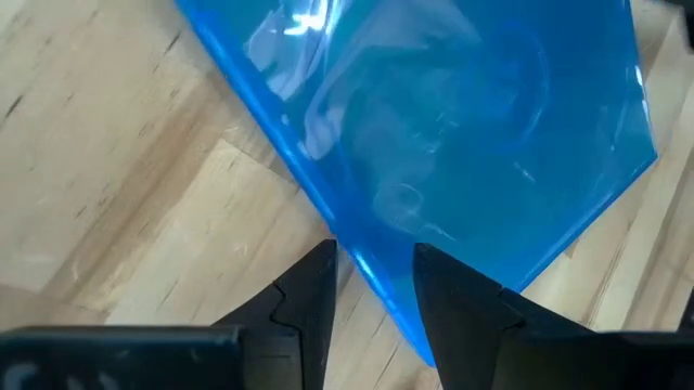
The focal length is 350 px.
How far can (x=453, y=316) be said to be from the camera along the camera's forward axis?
7.7 centimetres

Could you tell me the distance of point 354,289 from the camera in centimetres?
11.8

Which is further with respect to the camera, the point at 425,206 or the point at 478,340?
the point at 425,206

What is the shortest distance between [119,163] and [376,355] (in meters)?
0.10

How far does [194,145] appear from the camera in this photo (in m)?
0.09

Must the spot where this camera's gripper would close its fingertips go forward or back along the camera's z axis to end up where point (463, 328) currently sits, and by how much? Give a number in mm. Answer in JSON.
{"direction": "back", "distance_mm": 37}

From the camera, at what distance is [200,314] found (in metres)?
0.09

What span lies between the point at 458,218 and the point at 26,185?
0.13 m

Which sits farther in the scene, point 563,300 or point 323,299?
point 563,300

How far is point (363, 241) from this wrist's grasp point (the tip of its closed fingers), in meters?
0.01

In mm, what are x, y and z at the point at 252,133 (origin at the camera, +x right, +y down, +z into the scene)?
(-27, -18, 96)

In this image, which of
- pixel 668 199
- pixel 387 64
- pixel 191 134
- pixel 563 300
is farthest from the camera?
pixel 668 199

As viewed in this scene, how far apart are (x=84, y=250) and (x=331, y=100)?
0.243ft

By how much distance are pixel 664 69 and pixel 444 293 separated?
23.3cm

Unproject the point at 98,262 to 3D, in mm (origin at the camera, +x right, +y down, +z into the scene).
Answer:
(-59, 15, 81)

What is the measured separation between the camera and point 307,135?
10.3 centimetres

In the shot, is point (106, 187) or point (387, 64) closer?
point (106, 187)

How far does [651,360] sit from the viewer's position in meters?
0.04

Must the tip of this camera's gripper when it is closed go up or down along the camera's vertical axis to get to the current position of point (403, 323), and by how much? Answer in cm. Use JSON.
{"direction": "down", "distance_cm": 2.7}

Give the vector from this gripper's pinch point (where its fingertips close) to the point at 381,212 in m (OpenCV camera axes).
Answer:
(0.000, -0.014, 0.009)

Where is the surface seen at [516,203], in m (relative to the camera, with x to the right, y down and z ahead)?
(0.073, 0.002, 0.153)

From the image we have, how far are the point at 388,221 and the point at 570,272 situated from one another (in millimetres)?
131

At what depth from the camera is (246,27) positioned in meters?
0.09

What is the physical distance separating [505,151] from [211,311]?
0.12 metres

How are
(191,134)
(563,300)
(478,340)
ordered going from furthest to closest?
(563,300), (191,134), (478,340)

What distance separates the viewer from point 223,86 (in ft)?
0.30

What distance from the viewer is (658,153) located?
8.89 inches
